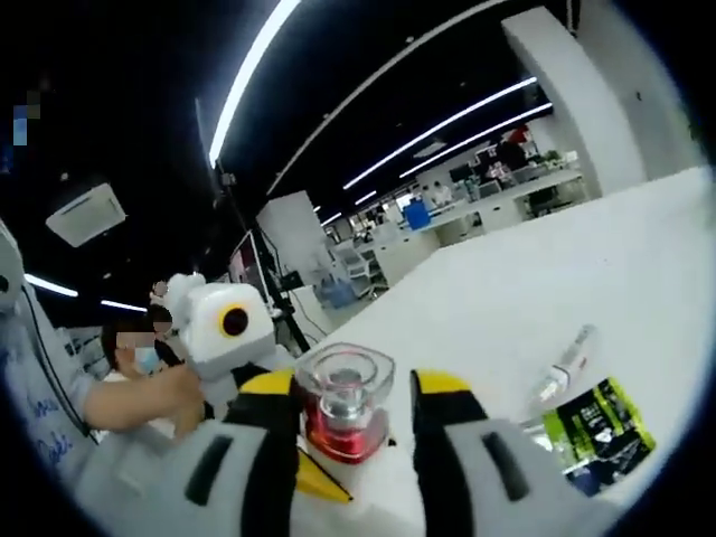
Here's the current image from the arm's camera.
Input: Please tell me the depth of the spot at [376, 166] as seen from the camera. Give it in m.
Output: About 4.82 m from the camera.
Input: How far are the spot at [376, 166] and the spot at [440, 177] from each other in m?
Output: roughly 1.51 m
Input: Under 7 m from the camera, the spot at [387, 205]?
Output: yes
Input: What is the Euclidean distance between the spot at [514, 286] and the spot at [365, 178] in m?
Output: approx 5.18 m
